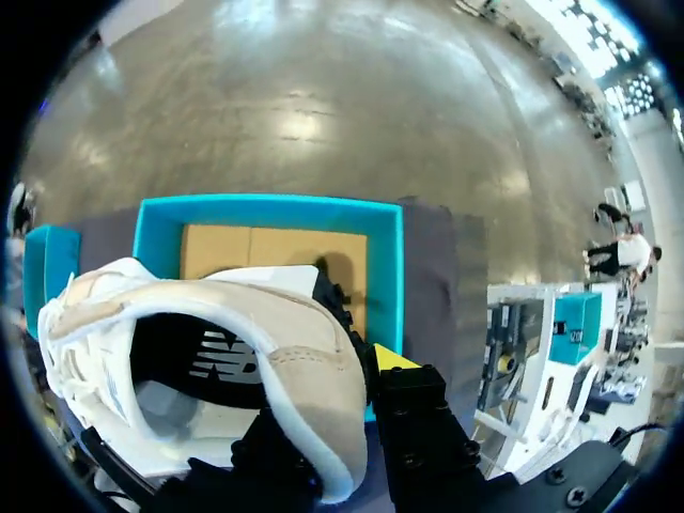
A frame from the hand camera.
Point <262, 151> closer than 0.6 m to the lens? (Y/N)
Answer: N
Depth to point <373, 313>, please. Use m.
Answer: 0.37 m
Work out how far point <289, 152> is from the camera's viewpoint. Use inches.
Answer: 46 in
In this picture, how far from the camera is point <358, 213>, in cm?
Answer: 30 cm
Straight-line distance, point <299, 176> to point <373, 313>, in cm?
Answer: 106 cm
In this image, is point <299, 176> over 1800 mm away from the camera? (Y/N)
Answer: N
